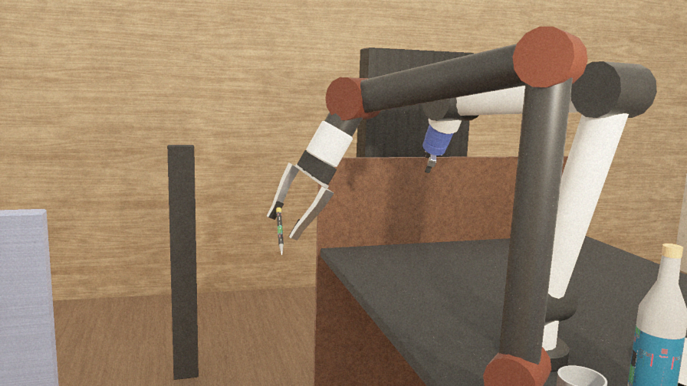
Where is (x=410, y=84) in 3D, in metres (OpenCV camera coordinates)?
(0.116, -0.188, 0.986)

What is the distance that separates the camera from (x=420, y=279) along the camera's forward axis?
5.394ft

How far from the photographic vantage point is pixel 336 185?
1.895m

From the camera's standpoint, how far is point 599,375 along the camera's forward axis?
37.43 inches

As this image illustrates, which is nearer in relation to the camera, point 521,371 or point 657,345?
point 521,371

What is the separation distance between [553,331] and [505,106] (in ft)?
1.529

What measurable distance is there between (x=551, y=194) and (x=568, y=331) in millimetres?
629

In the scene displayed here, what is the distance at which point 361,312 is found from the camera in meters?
2.013

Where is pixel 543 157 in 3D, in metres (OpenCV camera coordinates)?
(0.290, -0.052, 0.824)

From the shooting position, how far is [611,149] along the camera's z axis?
100.7 cm

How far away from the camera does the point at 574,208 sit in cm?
105.1

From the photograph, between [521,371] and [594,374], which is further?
[594,374]

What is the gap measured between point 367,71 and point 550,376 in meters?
1.143

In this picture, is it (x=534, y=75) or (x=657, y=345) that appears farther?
(x=657, y=345)

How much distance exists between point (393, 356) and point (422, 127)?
2.761 feet

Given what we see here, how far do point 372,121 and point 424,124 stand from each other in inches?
7.62

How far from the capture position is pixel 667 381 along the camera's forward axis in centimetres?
96.7

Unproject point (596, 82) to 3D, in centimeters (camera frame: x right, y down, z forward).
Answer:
(43.1, -18.9, 97.0)

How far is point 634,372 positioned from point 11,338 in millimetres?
1247

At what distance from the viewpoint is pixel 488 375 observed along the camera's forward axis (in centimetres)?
90.4

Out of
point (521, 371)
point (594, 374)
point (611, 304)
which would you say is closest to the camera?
point (521, 371)

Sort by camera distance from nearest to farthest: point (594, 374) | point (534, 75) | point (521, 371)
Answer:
point (534, 75), point (521, 371), point (594, 374)

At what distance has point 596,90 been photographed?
0.971 metres
